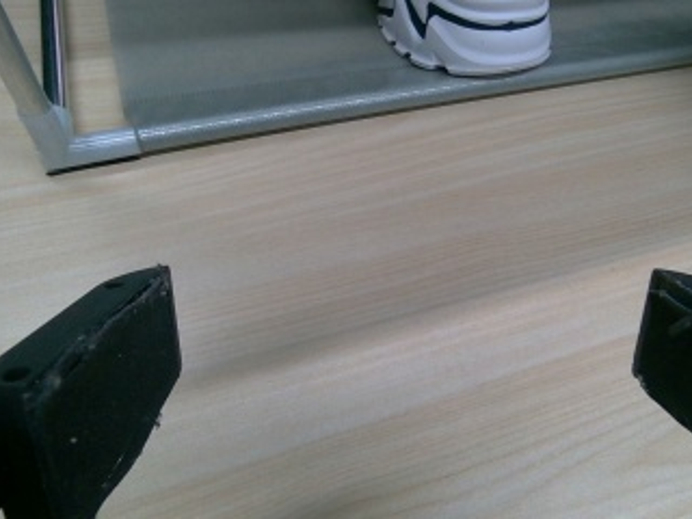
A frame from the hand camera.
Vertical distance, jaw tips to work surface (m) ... 0.06
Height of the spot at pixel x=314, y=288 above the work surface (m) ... 0.00
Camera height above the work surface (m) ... 0.15
